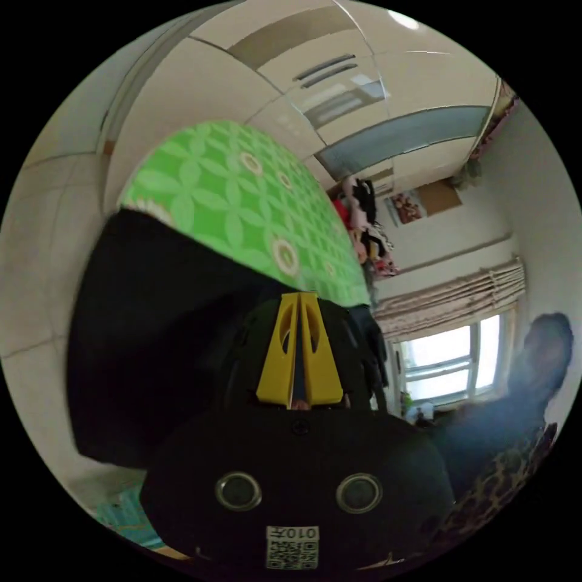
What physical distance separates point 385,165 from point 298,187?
1.474 meters

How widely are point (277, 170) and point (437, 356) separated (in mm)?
4211

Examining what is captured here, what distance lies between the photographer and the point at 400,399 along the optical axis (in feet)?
9.178

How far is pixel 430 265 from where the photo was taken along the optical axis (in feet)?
7.524

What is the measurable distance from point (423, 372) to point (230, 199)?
4353 millimetres

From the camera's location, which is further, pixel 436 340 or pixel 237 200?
pixel 436 340

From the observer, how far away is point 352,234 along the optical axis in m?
2.181

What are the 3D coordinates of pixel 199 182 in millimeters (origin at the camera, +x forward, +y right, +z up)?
(221, -157, 192)

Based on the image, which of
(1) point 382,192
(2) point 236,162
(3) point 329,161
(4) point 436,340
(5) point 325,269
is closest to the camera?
(2) point 236,162

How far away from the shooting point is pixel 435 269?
220.6cm

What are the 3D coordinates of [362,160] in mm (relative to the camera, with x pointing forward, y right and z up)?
(1189, 635, 1253)

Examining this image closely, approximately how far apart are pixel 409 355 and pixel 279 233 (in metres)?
3.931

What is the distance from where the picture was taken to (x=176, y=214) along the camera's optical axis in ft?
0.599

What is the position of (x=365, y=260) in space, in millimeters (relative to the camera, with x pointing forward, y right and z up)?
(2371, 1081, 542)

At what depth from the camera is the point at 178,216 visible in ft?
0.607

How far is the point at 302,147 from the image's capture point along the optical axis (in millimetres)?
922

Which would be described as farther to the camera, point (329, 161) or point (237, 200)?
point (329, 161)

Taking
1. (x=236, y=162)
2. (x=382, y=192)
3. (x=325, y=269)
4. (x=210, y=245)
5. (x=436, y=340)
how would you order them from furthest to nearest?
(x=436, y=340)
(x=382, y=192)
(x=325, y=269)
(x=236, y=162)
(x=210, y=245)

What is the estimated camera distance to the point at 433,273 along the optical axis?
2231 millimetres

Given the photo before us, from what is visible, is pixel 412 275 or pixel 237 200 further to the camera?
pixel 412 275

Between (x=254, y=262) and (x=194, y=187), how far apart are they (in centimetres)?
16.9

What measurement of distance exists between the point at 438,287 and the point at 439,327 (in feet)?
2.212

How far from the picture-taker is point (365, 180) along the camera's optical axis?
1486 millimetres
